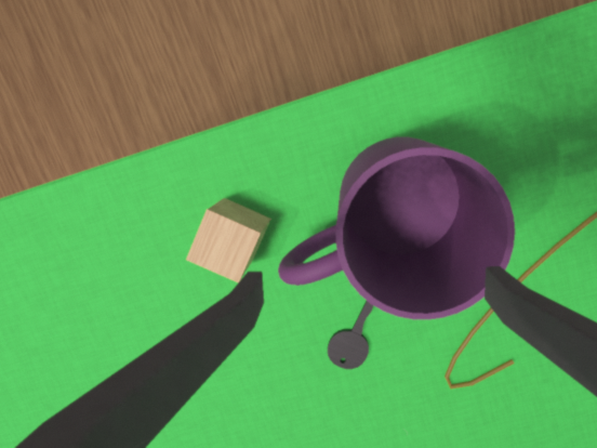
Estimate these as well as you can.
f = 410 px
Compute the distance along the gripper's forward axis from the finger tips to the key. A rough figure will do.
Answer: 4 inches.
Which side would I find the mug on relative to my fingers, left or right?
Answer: Right.
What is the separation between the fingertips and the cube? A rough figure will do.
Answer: 5 inches.
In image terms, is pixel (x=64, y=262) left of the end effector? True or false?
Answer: True.
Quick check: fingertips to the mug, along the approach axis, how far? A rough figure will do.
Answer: 4 inches.
